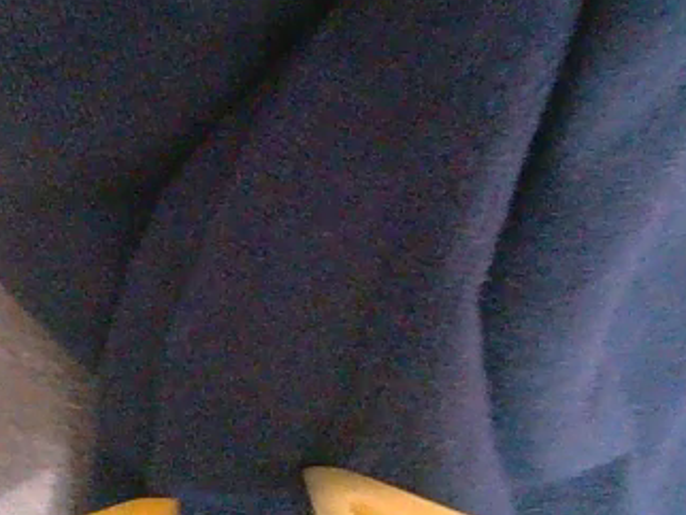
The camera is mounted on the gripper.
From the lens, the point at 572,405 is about 12.6 cm away.
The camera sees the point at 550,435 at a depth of 12.7 cm.
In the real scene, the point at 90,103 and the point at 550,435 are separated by 8.1 cm, point to point.
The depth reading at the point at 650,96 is 10.6 cm.
